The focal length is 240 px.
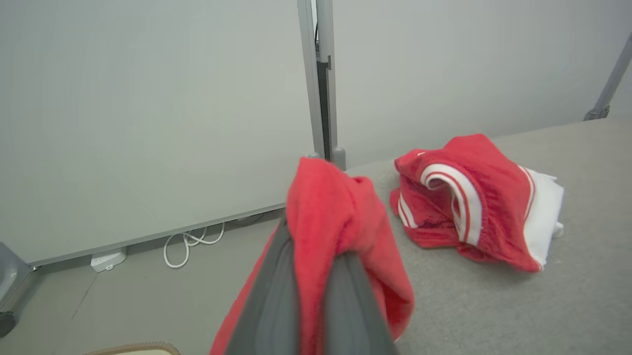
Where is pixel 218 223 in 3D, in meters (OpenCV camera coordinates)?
(-0.315, 0.156, 0.788)

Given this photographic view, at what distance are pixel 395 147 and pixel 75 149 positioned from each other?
879mm

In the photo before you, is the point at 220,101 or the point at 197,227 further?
the point at 197,227

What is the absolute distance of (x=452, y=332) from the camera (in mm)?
201

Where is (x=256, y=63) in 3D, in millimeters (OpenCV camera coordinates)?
(-135, -265, 559)

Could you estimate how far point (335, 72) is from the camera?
0.61 metres

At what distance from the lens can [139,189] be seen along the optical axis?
2.145ft

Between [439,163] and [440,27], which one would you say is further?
[440,27]

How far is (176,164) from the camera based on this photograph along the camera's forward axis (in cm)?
64.3

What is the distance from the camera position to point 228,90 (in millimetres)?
576

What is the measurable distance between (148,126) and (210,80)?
19.0 centimetres

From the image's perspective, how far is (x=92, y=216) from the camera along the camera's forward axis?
66.1 cm

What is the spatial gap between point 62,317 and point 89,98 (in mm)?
614

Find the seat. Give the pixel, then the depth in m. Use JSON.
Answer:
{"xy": [543, 305], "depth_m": 0.198}

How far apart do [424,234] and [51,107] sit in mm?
771

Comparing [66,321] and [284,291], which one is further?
[66,321]

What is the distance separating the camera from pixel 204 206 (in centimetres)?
73.8

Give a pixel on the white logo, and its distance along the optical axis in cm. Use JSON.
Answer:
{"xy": [469, 196], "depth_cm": 21.3}

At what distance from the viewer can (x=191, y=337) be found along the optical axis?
56.4 cm
